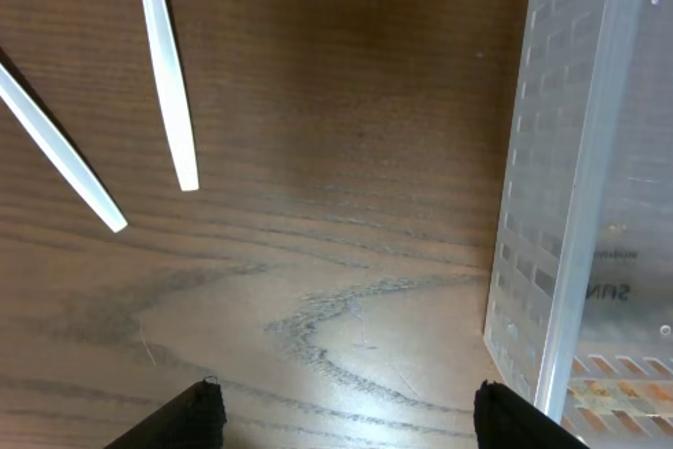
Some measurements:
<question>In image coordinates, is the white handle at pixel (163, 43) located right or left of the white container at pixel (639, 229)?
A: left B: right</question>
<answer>A</answer>
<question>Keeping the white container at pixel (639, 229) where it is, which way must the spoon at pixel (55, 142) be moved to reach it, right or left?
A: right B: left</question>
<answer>A</answer>
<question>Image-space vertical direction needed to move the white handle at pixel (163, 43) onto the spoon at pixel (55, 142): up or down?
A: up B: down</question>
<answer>B</answer>
